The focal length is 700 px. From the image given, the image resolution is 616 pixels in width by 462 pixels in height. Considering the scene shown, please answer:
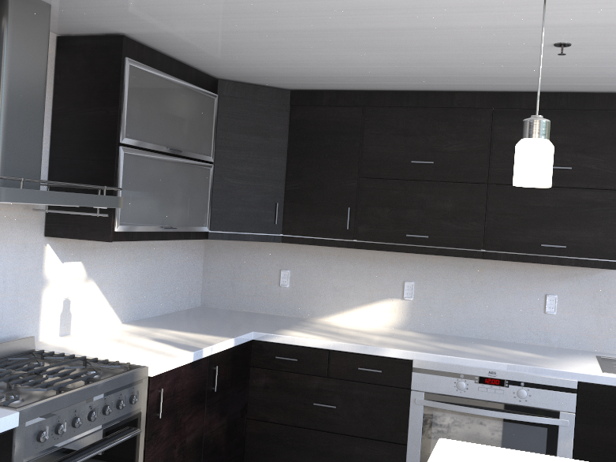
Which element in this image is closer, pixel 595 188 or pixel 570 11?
pixel 570 11

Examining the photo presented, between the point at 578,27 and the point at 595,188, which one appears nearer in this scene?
the point at 578,27

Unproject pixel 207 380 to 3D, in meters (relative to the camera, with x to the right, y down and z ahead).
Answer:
(-0.48, 0.72, 3.38)

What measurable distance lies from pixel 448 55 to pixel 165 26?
47.9 inches

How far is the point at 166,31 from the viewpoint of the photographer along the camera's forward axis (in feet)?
9.77

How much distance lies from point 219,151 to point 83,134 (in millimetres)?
973

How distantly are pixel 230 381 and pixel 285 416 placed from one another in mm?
391

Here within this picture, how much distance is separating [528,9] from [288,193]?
207cm

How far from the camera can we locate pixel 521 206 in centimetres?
371

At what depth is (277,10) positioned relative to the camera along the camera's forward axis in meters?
2.56

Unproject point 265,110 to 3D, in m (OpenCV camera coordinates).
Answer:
(-0.25, -0.70, 4.07)

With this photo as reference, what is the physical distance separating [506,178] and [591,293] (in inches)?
33.2

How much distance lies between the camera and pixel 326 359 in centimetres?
371

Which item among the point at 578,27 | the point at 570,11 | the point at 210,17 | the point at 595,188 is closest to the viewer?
the point at 570,11

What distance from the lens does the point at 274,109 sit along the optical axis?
4.09 m

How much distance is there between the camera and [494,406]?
3.40m

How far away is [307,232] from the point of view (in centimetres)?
410

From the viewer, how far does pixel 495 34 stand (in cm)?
266

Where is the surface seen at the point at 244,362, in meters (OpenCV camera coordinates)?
(-0.34, 0.71, 3.79)

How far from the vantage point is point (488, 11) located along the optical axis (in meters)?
2.39

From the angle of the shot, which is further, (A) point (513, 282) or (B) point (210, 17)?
(A) point (513, 282)

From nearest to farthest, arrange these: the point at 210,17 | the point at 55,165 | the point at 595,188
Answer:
1. the point at 210,17
2. the point at 55,165
3. the point at 595,188

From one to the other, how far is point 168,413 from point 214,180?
55.6 inches
